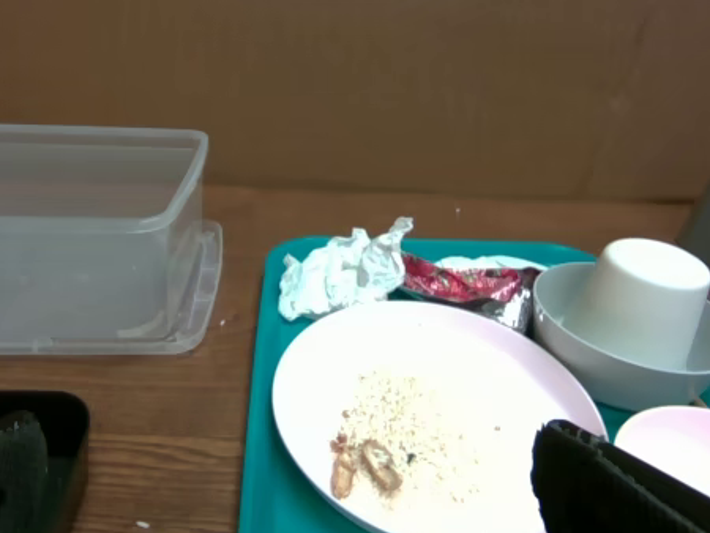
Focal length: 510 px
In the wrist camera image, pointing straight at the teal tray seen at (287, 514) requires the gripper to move down.
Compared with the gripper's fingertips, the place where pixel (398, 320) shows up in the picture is higher.
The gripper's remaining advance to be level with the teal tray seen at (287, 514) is 10 cm.
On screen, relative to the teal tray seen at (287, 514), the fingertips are higher.
